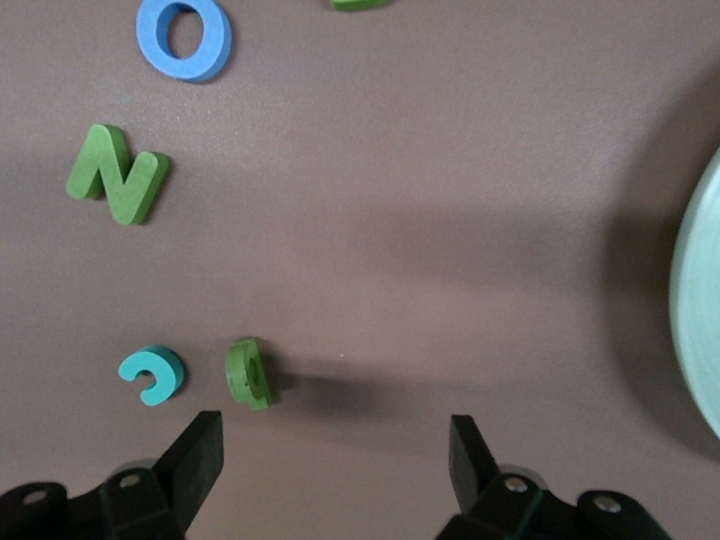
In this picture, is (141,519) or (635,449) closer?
(141,519)

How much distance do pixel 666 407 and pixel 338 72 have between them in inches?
7.90

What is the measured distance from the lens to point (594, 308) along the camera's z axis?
0.602 feet

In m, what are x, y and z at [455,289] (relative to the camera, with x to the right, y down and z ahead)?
(0.038, 0.006, 0.183)

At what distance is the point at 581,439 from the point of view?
0.645 ft

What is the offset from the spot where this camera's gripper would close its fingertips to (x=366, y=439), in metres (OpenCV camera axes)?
(0.012, 0.013, 0.036)

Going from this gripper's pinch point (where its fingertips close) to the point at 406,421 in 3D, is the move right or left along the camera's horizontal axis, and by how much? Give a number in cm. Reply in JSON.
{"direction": "right", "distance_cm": 3.0}

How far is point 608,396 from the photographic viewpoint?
192mm

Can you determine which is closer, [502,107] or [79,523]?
[79,523]

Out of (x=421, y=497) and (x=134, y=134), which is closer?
(x=134, y=134)

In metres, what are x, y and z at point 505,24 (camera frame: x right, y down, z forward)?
(0.053, -0.093, 0.161)

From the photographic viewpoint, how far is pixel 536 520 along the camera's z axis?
0.10m

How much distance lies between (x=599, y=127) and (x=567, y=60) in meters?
0.03

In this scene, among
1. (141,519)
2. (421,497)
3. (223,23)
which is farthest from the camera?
(421,497)

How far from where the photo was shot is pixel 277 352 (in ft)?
0.63

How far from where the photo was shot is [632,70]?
0.16 meters

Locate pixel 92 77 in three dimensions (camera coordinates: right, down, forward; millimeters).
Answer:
(-106, -78, 169)

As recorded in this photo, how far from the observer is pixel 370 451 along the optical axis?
20.1 centimetres

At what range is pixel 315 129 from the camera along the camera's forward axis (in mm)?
171

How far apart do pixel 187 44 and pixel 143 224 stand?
2.88 inches

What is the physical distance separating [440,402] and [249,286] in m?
0.10

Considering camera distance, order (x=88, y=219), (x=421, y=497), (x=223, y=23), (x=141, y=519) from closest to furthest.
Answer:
(x=141, y=519), (x=223, y=23), (x=88, y=219), (x=421, y=497)

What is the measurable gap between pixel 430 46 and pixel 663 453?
0.20m

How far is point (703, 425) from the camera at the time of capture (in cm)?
19.3

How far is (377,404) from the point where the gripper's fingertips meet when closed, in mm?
36

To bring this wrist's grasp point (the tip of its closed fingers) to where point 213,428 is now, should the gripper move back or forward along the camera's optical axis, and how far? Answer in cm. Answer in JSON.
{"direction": "back", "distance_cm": 2.1}

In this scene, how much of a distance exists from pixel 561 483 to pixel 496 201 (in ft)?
0.44
